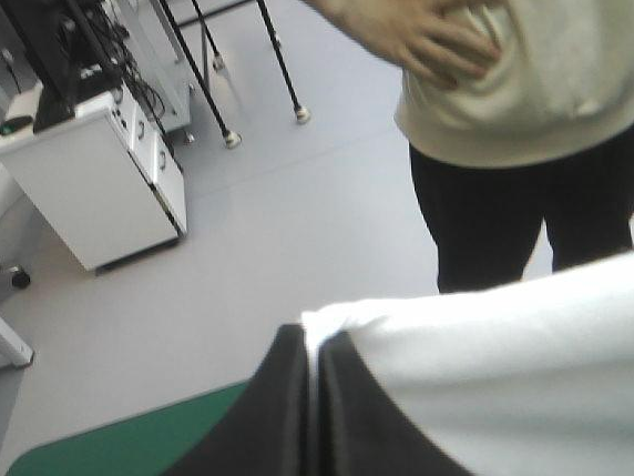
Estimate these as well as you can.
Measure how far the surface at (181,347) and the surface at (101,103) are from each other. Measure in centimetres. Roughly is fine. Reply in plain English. They're about 85cm apart.
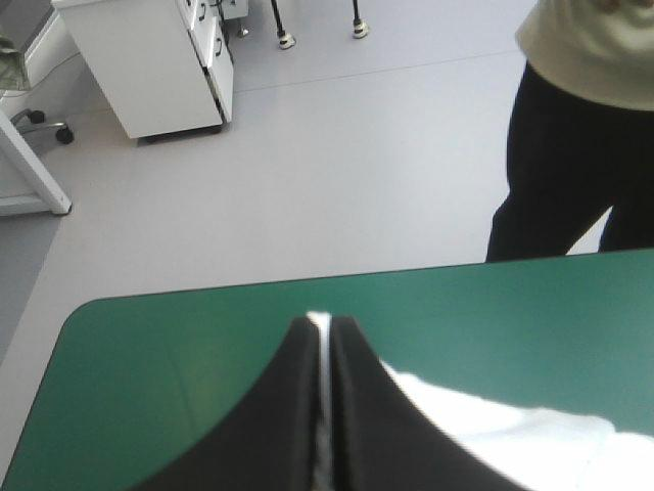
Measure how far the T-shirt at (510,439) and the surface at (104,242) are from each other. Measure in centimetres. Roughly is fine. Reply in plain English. They're about 166cm apart.
